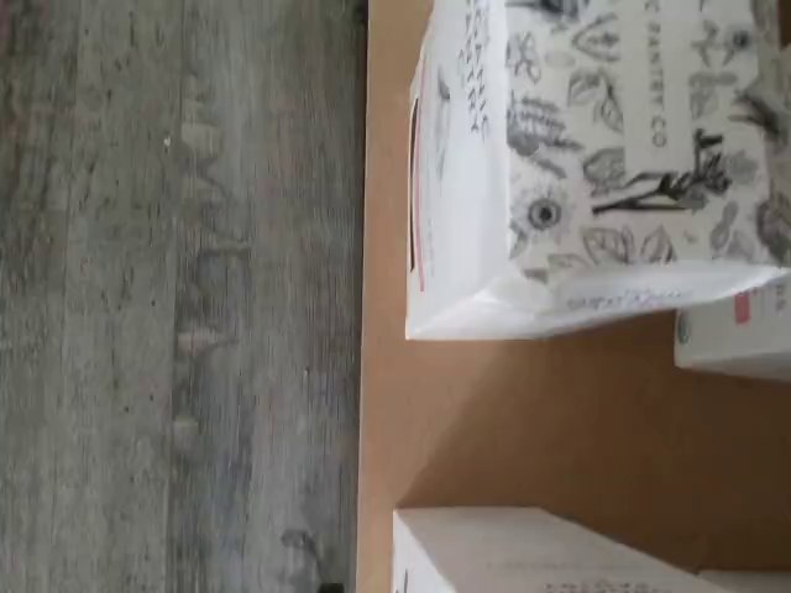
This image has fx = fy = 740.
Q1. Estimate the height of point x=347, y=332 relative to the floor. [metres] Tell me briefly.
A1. Its height is 0.000 m.

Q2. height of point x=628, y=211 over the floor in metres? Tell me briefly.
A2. Its height is 0.260 m.

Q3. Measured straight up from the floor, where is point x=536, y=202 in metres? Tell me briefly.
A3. It's 0.255 m up.

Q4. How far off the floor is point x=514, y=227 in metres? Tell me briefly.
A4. It's 0.254 m up.

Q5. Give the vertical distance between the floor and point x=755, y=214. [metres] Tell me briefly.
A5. Its height is 0.263 m.

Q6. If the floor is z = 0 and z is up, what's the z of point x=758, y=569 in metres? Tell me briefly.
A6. Its height is 0.084 m.

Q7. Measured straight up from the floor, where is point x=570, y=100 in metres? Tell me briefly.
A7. It's 0.256 m up.

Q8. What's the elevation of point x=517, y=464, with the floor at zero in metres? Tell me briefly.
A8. Its height is 0.075 m.

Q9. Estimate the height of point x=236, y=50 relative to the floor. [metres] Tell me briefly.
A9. It's 0.000 m up.

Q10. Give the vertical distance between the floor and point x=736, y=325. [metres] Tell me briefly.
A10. It's 0.134 m up.

